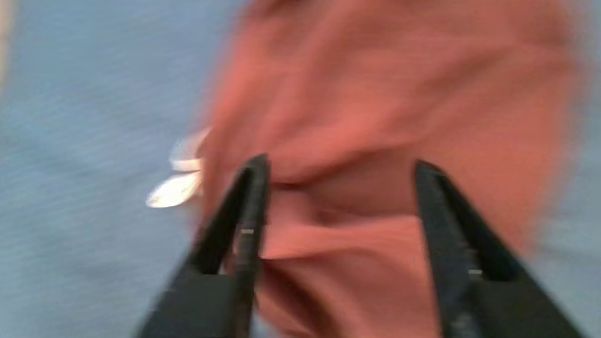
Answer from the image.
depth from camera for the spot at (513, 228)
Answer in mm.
240

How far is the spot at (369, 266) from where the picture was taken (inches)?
8.1

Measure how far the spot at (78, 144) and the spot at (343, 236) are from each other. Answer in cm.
24.4

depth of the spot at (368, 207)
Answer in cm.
21.7

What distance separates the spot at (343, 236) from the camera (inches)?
7.9

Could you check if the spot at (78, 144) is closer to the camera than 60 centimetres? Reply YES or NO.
YES

